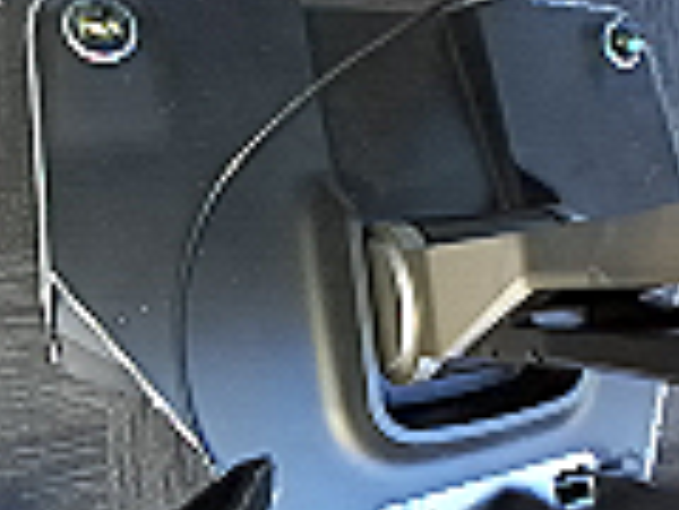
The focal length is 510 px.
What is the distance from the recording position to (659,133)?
584 mm

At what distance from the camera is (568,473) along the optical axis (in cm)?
45.3

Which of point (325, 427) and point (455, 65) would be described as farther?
point (455, 65)

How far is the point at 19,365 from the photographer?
23.33 inches

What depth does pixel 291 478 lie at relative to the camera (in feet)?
1.242

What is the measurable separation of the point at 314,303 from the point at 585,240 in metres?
0.222

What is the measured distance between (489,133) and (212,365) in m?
0.361

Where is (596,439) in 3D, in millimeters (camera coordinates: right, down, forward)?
(241, 172, 471)

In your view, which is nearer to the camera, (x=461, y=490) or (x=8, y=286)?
(x=461, y=490)

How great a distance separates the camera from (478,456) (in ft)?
1.409

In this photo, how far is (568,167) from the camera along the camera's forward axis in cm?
53.1

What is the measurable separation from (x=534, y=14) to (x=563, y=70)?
0.229 ft

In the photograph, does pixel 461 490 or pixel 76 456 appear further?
pixel 76 456

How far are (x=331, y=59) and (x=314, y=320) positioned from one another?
27.2 cm

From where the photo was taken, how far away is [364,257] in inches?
15.45

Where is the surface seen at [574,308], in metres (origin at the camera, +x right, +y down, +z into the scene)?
(0.138, 0.032, 0.299)

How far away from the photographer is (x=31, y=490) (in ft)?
1.915

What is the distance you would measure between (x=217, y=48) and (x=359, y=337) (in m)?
0.273

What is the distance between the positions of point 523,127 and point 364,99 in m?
0.165

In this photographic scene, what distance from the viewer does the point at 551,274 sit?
0.253m

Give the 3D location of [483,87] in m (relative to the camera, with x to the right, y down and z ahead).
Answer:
(0.151, -0.174, 0.536)
